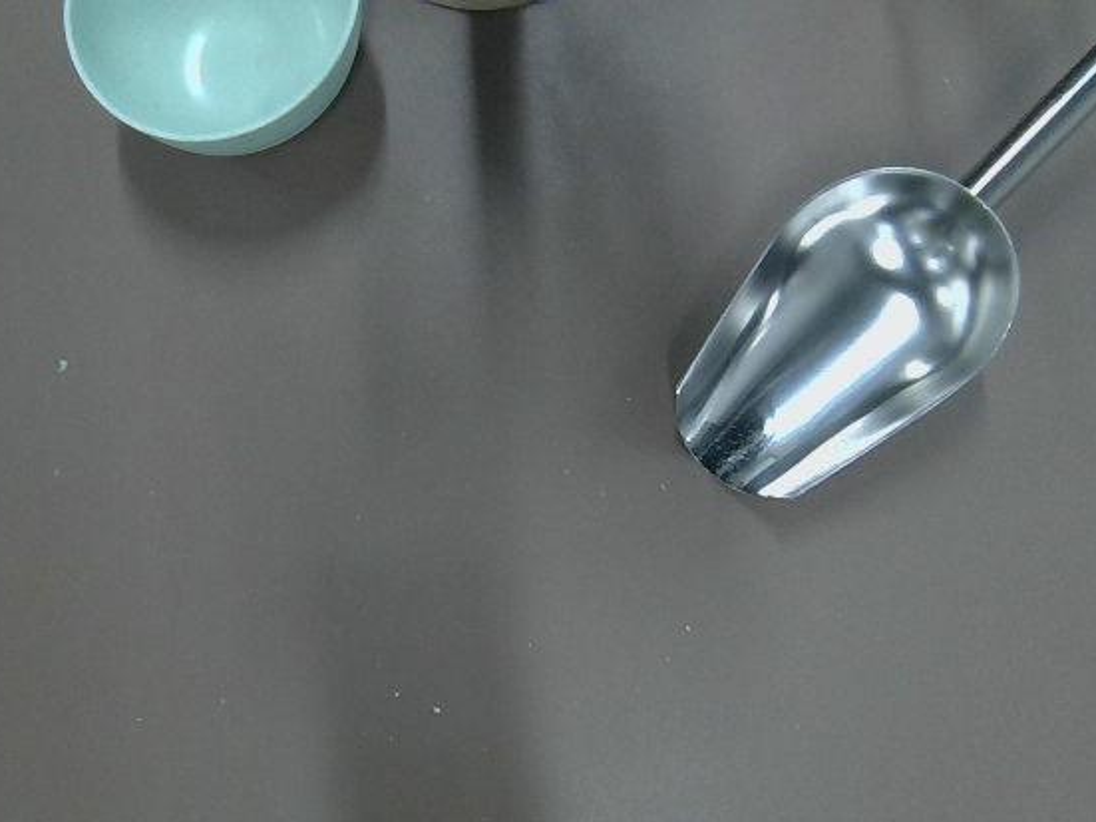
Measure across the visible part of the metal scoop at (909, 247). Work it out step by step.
True size ≈ 9.3 cm
Opposite edges: (860, 174), (986, 362)
Size in pixels = √((986 − 860)² + (362 − 174)²) = 226 px
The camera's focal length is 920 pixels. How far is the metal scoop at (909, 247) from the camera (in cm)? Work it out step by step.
Distance from the camera = focal length × true size / size in pixels = 920 × 9.3 / 226 = 37.9 cm
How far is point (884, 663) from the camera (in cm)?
39.4
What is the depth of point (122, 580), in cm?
43.8
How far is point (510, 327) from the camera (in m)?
0.43
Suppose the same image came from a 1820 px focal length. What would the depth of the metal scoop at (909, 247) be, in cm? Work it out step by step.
Distance from the camera = focal length × true size / size in pixels = 1820 × 9.3 / 226 = 74.9 cm
